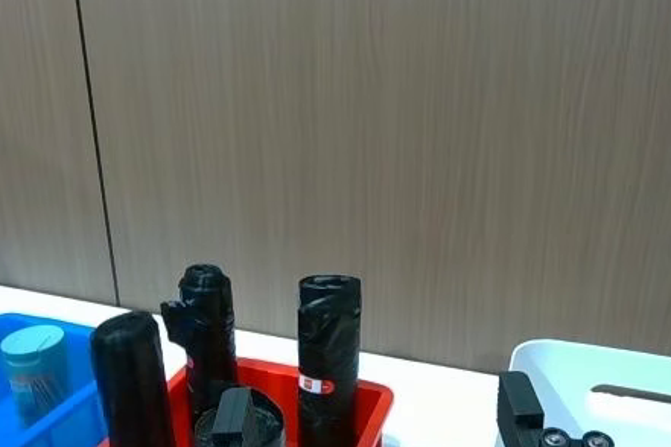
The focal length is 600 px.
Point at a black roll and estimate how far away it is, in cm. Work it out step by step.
Pixel: (127, 355)
Endpoints: (109, 435), (171, 429)
Span in pixels = √((171 - 109)² + (435 - 429)²) = 62 px
Physical span ≈ 3.7 cm
Depth = focal length · physical span / span in pixels = 600 · 3.7 / 62 = 35.8 cm
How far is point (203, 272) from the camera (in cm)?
45.9
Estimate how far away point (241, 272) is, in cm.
68.1
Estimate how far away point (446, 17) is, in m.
0.531
